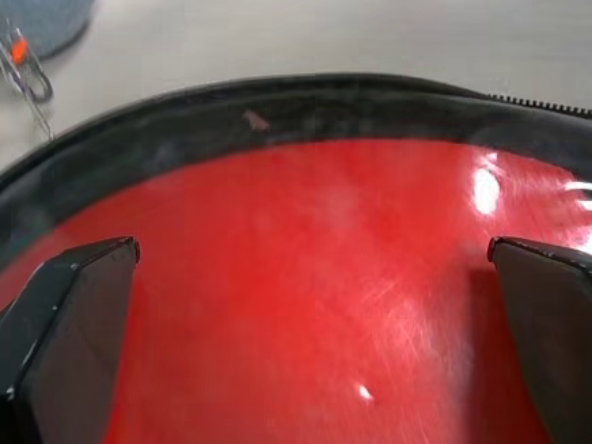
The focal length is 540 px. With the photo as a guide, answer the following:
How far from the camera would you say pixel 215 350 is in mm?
102

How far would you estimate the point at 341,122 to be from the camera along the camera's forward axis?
0.433 feet

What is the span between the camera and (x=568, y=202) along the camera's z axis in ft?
0.384

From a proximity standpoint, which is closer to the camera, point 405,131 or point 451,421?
point 451,421

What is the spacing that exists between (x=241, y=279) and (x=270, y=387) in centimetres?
2.4

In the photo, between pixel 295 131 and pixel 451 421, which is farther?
pixel 295 131

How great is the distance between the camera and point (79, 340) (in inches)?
2.77

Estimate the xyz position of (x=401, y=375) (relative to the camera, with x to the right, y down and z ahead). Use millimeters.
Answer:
(19, 28, 99)

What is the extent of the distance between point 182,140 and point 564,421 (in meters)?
0.098

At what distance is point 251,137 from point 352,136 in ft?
0.080

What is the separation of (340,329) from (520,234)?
4.4 centimetres

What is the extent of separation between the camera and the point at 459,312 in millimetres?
105

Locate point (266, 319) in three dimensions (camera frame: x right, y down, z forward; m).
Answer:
(-0.006, 0.019, 0.106)

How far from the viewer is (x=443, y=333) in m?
0.103

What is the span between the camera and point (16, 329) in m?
0.064

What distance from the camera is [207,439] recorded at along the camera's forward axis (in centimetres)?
9.3

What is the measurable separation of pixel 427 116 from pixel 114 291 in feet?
0.273

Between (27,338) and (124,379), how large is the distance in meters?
0.039

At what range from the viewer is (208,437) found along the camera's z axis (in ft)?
0.307

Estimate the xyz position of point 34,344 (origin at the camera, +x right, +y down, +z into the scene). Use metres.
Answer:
(-0.031, 0.014, 0.061)
